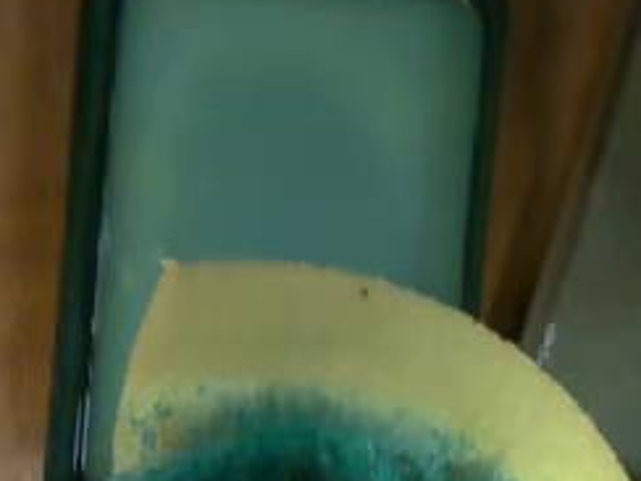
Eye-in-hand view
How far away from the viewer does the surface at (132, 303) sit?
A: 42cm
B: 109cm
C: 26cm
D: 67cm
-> A
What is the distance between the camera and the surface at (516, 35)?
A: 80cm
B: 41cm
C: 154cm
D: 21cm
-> B
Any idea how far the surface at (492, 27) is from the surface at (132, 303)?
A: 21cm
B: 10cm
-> A
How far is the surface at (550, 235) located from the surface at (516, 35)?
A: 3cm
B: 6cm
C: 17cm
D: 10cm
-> D
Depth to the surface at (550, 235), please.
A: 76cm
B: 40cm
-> B
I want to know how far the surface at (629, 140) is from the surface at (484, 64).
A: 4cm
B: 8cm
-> B
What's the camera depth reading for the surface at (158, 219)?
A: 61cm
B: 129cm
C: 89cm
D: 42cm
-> D
